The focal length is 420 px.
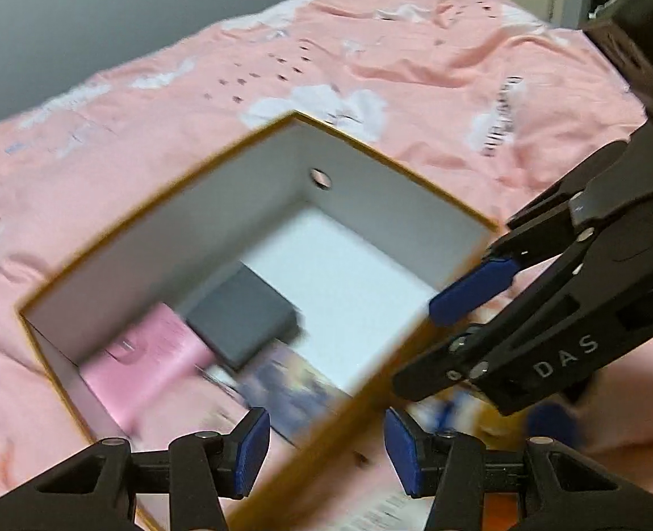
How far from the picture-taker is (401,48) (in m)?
0.695

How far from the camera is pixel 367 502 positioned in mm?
255

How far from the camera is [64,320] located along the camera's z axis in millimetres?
292

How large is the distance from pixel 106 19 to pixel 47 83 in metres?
0.344

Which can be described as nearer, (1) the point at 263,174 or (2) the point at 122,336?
(2) the point at 122,336

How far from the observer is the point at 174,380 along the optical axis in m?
0.315

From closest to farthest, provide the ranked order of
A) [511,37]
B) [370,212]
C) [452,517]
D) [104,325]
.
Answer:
[452,517] < [104,325] < [370,212] < [511,37]

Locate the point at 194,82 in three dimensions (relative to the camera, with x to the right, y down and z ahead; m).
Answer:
(-0.218, -0.313, 0.642)

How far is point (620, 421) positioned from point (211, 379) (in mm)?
298

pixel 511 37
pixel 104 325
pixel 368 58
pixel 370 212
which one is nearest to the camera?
pixel 104 325

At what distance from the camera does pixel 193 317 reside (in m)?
0.339

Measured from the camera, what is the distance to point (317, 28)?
30.88 inches

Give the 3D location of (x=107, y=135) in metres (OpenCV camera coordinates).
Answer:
(-0.326, -0.204, 0.555)

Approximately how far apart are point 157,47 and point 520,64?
153.3 cm

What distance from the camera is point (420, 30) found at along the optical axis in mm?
752

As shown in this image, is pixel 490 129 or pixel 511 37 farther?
pixel 511 37

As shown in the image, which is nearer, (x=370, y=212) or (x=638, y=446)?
(x=638, y=446)

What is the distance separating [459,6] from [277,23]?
39.5 cm

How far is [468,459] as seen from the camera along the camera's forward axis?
0.275 ft

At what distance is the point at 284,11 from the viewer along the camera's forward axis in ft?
2.841

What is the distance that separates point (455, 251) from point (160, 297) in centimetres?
26.6

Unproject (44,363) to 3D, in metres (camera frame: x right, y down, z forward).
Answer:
(-0.186, 0.059, 0.228)

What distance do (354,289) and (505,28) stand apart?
57.0cm
